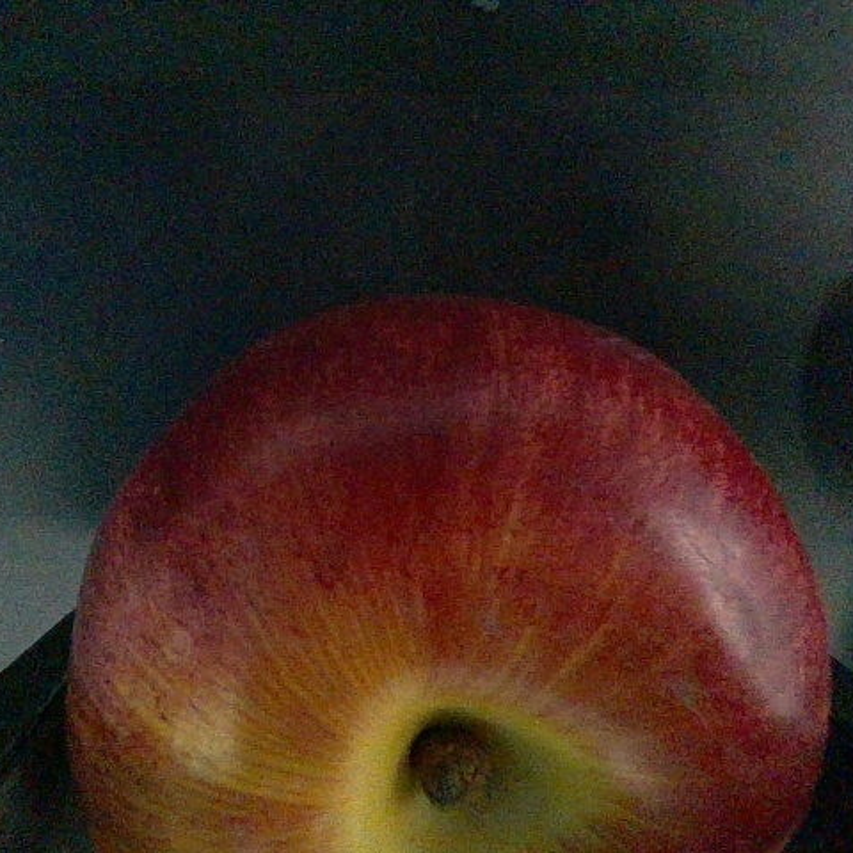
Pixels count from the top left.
For the fingers to point right at the glossy red apple, the wrist-cam view says move up.
